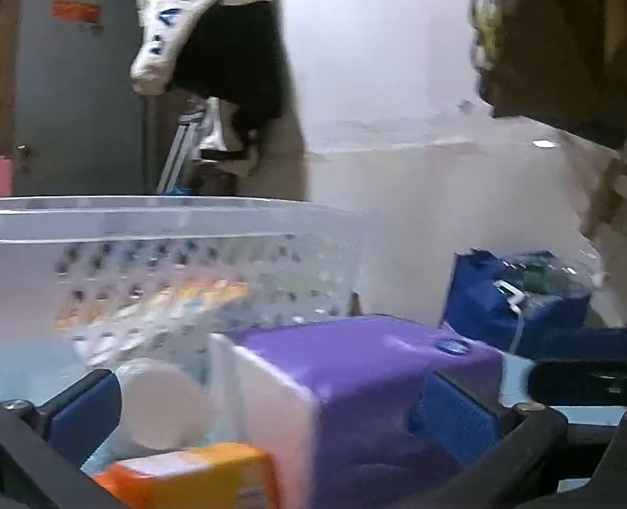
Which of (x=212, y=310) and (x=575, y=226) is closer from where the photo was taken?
(x=212, y=310)

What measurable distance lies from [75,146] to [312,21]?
5.455ft

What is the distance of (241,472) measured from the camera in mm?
170

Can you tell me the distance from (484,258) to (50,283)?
2.755 ft

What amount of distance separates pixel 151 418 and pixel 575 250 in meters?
0.797

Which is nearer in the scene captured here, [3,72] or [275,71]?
[275,71]

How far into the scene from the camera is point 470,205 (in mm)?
1000

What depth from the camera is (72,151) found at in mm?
2467

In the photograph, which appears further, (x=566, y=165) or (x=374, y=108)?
(x=374, y=108)

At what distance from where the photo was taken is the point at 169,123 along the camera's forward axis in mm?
2604

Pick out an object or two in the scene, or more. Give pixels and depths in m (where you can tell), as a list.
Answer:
- orange box (194, 480): 0.159 m
- clear perforated plastic basket (159, 266)
- white round lid (162, 408): 0.201 m
- blue bag (512, 294): 0.797 m

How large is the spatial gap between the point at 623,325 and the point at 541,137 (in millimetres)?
358

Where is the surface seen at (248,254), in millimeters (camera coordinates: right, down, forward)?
(-37, 0, 298)

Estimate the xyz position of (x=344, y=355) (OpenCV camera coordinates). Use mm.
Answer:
(14, 43, 218)

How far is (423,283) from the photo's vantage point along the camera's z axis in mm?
1115

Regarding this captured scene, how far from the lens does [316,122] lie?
1401mm

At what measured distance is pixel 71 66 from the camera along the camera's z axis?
2384 millimetres

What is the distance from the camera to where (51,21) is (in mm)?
2266
